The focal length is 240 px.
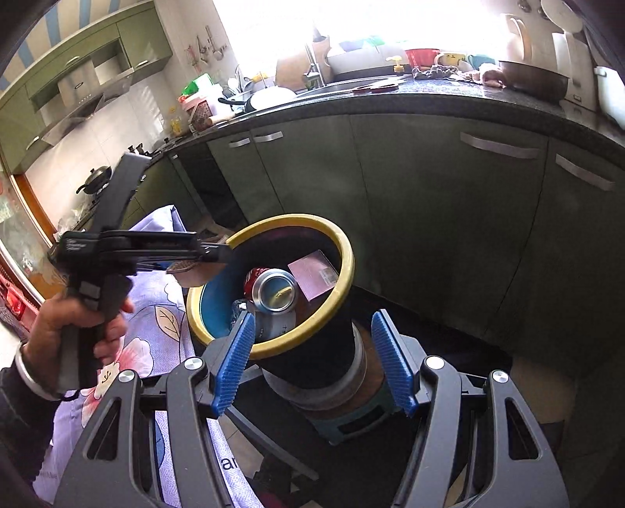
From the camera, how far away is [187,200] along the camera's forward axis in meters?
1.801

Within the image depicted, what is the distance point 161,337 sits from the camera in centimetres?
22.0

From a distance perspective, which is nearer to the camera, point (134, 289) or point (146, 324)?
point (146, 324)

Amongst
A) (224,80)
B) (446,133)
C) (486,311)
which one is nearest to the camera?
(446,133)

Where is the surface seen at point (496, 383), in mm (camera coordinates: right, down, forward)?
(62, 42, 54)

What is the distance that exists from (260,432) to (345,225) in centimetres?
65.6

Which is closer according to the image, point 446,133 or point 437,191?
point 446,133

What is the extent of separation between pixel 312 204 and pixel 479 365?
82.0 centimetres

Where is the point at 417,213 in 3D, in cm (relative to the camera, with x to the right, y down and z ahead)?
(25.2, -10.5, 52.2)

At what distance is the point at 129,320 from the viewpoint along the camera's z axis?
0.827 feet

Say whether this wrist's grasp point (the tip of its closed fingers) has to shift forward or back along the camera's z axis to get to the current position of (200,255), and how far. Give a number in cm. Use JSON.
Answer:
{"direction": "forward", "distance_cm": 7.9}

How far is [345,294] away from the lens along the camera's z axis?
0.253 meters

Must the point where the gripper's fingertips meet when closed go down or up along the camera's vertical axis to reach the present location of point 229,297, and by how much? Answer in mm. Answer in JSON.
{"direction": "down", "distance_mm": 28}

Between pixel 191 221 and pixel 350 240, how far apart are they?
162.0cm

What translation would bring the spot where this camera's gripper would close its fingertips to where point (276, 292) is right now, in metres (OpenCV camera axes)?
(-0.048, 0.011, 0.200)

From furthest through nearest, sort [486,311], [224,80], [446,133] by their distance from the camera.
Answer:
[224,80], [486,311], [446,133]

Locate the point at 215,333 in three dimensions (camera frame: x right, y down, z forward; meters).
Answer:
(-0.125, 0.098, 0.289)

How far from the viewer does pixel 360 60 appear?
0.765 m

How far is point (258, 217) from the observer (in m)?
1.164

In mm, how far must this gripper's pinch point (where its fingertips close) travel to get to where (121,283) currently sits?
173

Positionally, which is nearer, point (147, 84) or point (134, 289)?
point (134, 289)

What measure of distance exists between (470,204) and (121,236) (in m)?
0.544

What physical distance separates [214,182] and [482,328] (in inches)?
56.68

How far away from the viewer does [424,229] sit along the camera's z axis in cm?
54.1

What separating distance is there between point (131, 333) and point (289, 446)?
28.12 inches

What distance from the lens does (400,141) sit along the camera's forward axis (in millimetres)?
418

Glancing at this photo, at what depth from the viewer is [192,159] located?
4.056 feet
